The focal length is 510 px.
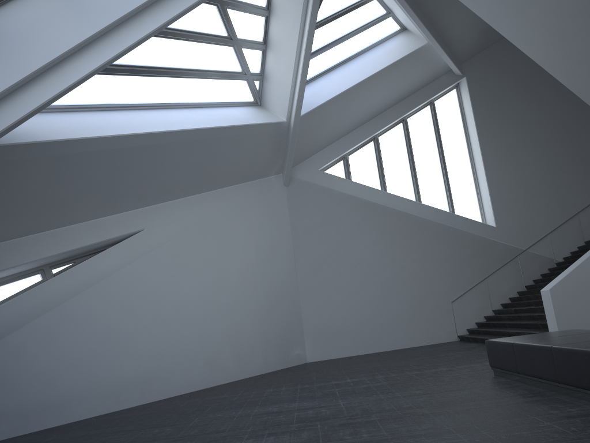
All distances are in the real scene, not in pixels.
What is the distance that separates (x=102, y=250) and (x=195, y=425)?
17.2 ft

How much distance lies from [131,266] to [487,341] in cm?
706

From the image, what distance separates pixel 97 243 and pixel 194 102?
4.43 metres

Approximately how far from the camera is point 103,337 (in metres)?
9.80

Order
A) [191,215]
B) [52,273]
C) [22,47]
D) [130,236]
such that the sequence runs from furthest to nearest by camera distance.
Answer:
1. [191,215]
2. [130,236]
3. [52,273]
4. [22,47]

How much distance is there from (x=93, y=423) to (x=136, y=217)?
4.46 metres

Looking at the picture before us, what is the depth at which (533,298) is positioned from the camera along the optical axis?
16010mm

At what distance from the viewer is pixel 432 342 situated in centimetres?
1674

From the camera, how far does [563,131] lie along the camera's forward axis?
2009 centimetres

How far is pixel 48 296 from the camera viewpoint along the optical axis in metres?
9.09

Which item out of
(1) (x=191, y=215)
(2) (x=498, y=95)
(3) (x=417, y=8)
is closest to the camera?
(1) (x=191, y=215)

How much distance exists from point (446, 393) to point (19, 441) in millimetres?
6274

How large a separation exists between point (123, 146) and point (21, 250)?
2.65 m

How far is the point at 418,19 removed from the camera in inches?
601

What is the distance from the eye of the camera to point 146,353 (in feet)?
34.7

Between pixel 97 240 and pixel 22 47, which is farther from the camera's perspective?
pixel 97 240

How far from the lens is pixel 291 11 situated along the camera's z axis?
12.7 m

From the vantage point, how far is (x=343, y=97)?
16027mm

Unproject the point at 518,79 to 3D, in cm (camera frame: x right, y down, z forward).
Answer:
(877, -556, 2008)

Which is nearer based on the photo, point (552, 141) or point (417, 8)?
point (417, 8)

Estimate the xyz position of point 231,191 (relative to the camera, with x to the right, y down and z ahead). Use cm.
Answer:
(-176, -84, 1426)

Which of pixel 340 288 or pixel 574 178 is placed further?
pixel 574 178

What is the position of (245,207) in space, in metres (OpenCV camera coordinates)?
(-1.40, -0.40, 14.53)
